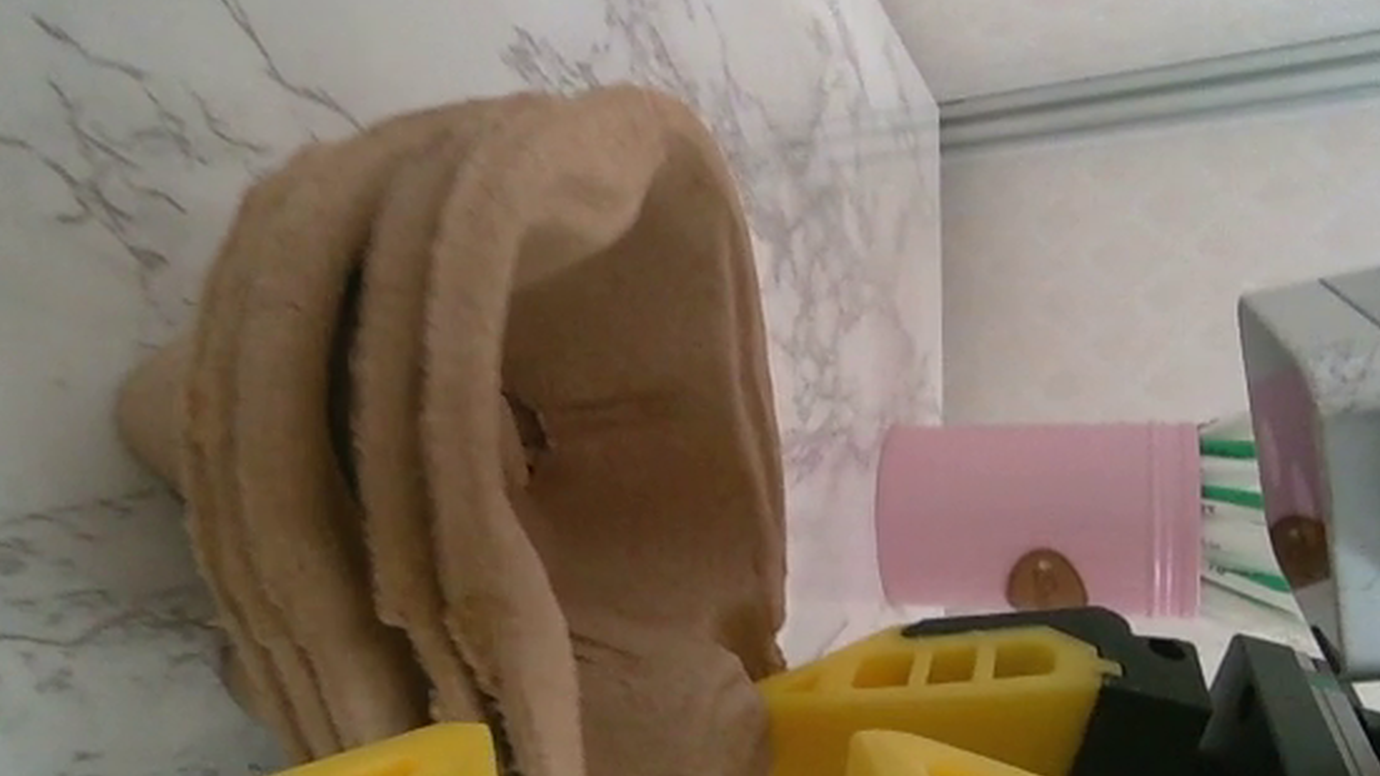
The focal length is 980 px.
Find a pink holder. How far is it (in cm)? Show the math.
Pixel: (973, 499)
Edge pixels: (877, 519), (1200, 519)
Span in pixels = 1200 - 877 = 323 px
Real span ≈ 15.5 cm
Distance from the camera = focal length · real span / span in pixels = 980 · 15.5 / 323 = 47.0 cm
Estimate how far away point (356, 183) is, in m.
0.10
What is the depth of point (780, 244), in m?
0.39
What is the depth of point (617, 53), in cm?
26.8
